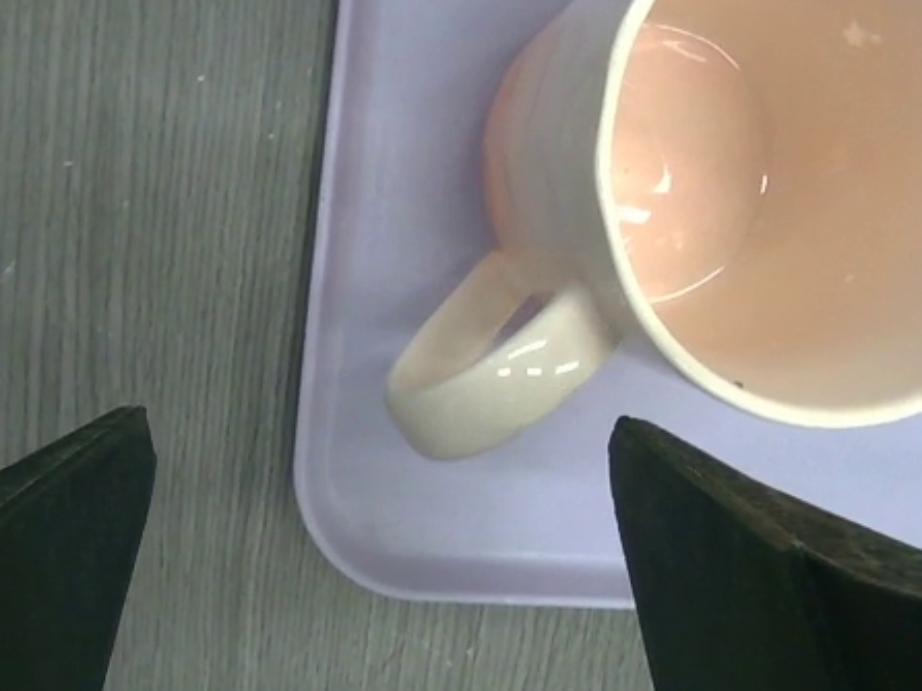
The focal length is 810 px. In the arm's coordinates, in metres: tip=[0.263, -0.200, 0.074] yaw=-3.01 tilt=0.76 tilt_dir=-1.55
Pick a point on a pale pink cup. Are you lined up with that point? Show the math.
Pale pink cup: at (770, 152)
Going straight down, the gripper lands at: (359, 374)
Error right in the image ≈ 0.103 m
Error up in the image ≈ 0.057 m
Image right, in the arm's axes = (cos(yaw), sin(yaw)) = (cos(-3.01), sin(-3.01)) = (-0.991, -0.131)
Image up, in the arm's axes = (-sin(yaw), cos(yaw)) = (0.131, -0.991)
Move = error right × image right + error up × image up = 0.103 × (-0.991, -0.131) + 0.057 × (0.131, -0.991) = (-0.095, -0.070) m
New position = tip + move = (0.263, -0.200) + (-0.095, -0.070) = (0.168, -0.270) m
Distance to move = √((-0.095)² + (-0.070)²) = 0.118 m
Lined up (within 0.02 m)? 0.118 ≥ 0.02, so no
